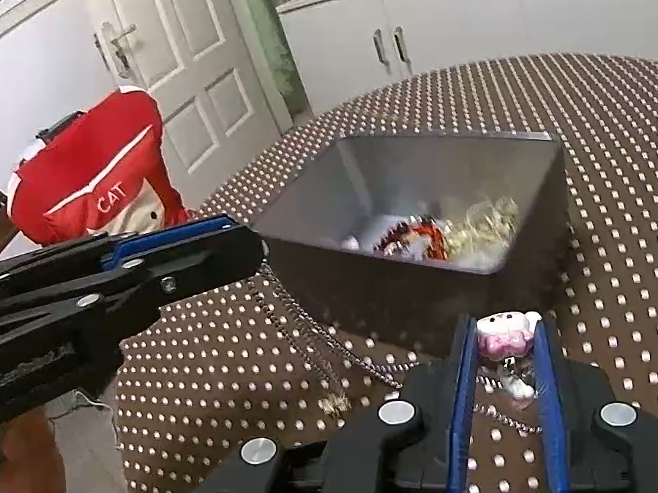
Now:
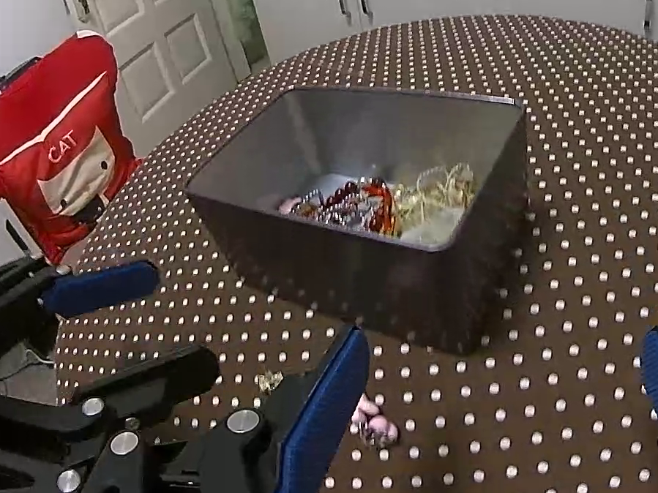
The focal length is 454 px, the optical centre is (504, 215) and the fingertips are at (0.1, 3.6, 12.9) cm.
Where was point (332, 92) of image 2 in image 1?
[380, 139]
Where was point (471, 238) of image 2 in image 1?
[519, 266]
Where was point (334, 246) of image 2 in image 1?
[392, 278]
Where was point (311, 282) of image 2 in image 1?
[371, 313]
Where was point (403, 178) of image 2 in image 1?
[451, 214]
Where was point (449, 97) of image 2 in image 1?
[490, 137]
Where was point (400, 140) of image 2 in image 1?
[447, 179]
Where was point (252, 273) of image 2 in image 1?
[314, 308]
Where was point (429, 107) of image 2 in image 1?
[472, 148]
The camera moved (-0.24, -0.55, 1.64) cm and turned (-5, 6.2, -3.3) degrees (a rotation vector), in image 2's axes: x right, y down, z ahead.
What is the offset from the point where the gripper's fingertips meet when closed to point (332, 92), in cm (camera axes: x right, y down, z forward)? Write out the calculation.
Same point in image 1: (380, 139)
Lens distortion: too large to triangulate
Estimated depth ≈ 22.5 cm
Right of the camera ≈ -9.2 cm
Down from the camera ≈ -6.6 cm
Offset = (right, down, depth) − fingertips = (-9.2, -6.6, 22.5) − (0.1, 3.6, 12.9) = (-9.3, -10.2, 9.6) cm
Between the fingers? no
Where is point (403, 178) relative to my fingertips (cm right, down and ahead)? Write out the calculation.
Same point in image 1: (451, 214)
Lens distortion: small
Without the rotation = (451, 214) rotated by (5, -6.2, 3.3) degrees = (401, 169)
Parallax in y = 169 − 178 = -9 px, too small to triangulate
Estimated depth ≈ 25.6 cm
Right of the camera ≈ -5.8 cm
Down from the camera ≈ -2.2 cm
Offset = (right, down, depth) − fingertips = (-5.8, -2.2, 25.6) − (0.1, 3.6, 12.9) = (-5.9, -5.8, 12.7) cm
Between the fingers? no
